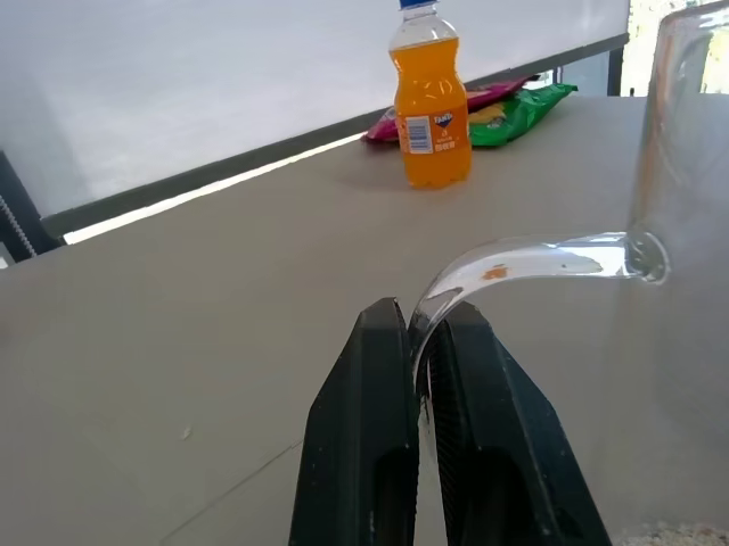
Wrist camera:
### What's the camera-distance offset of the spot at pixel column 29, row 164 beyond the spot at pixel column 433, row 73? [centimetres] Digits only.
18.7

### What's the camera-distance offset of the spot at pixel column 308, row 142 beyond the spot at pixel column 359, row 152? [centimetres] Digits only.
20.0

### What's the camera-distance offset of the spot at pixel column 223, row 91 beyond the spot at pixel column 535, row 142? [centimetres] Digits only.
19.5

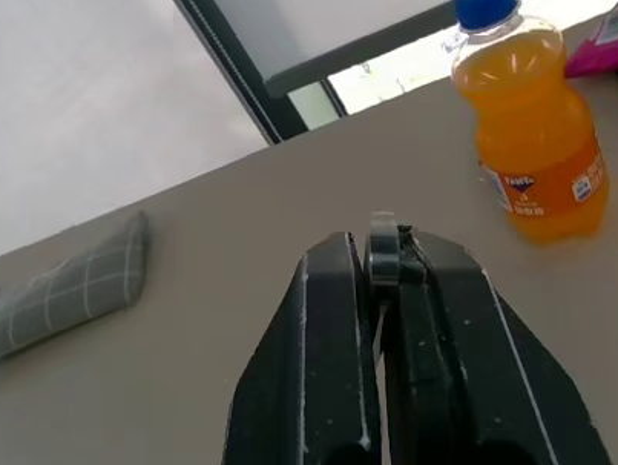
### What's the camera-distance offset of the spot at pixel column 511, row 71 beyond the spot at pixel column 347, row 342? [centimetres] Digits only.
22.5

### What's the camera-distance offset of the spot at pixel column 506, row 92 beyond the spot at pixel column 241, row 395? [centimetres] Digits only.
23.0

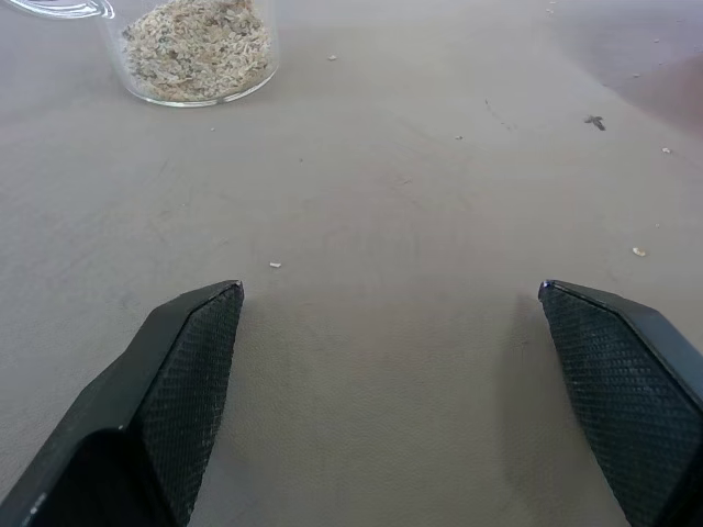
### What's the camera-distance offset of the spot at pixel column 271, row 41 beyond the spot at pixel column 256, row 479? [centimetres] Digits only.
9.5

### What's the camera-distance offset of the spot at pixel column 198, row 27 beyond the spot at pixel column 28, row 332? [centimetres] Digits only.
6.4

